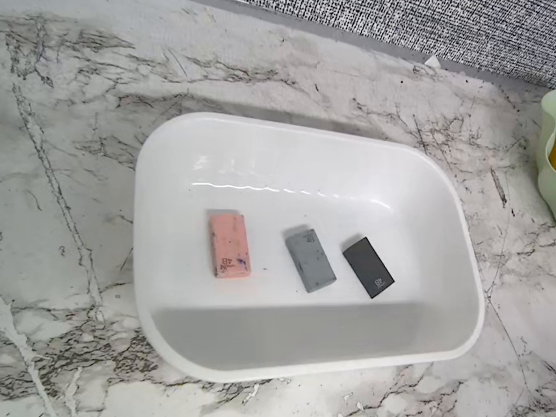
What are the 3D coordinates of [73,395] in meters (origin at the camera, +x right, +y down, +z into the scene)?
(-0.115, 0.102, 0.257)

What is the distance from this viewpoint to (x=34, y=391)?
25.3 cm

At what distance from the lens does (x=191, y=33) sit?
402mm

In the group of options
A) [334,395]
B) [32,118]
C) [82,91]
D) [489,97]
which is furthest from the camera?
[489,97]

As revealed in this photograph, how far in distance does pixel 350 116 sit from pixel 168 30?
0.17 metres

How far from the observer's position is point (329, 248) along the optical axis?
35.0 cm

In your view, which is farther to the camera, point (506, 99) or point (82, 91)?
point (506, 99)

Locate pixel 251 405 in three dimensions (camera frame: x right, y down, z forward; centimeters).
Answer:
(-1.6, 12.3, 28.3)

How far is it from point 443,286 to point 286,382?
5.84 inches

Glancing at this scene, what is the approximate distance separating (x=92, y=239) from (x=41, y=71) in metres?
0.12

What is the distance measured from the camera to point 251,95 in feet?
1.30

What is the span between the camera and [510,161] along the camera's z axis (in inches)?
18.92

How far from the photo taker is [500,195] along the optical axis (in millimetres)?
450

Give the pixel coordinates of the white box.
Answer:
(165, 176)

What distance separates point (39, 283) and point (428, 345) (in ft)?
0.90

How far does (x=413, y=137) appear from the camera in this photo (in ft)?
1.45

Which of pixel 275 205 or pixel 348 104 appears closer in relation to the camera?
pixel 275 205

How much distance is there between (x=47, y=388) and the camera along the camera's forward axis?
0.839ft
